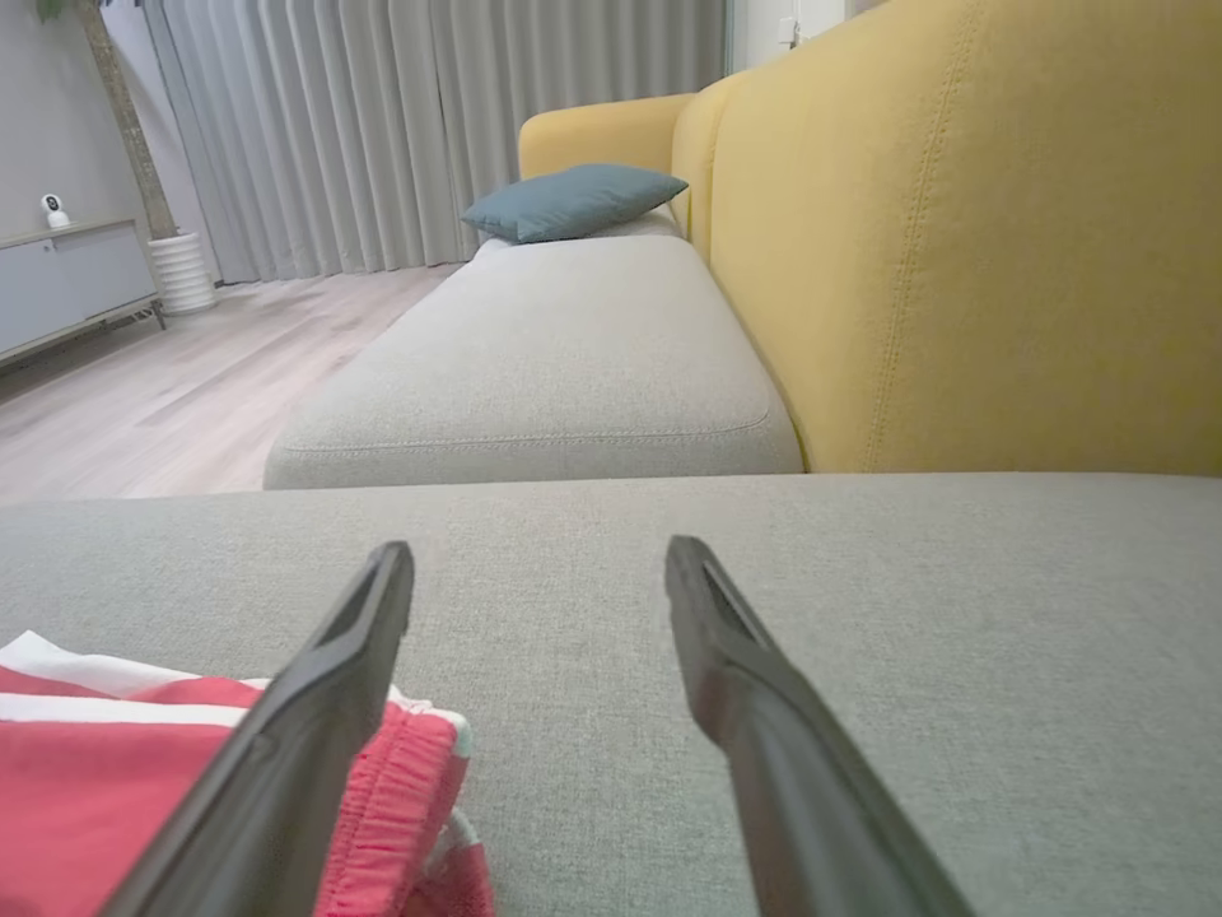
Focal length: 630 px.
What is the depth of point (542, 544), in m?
0.353
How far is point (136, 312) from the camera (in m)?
2.984
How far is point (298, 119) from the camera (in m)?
3.366
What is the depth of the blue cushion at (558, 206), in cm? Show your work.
True size ~ 52.4 cm
Edges: (478, 228), (671, 176)
Size in pixels = sqrt((671 - 478)**2 + (228 - 176)**2) = 200 px
Distance from the camera = focal length * true size / size in pixels = 630 * 52.4 / 200 = 165.1 cm
